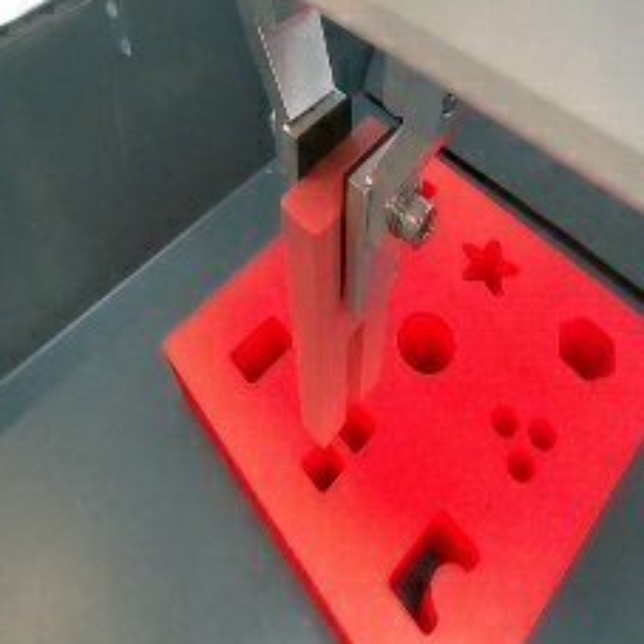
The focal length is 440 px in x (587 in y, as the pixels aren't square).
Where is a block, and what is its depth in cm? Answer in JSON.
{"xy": [432, 529], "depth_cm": 23.8}
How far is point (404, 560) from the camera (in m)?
0.23
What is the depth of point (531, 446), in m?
0.24
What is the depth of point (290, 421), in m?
0.25
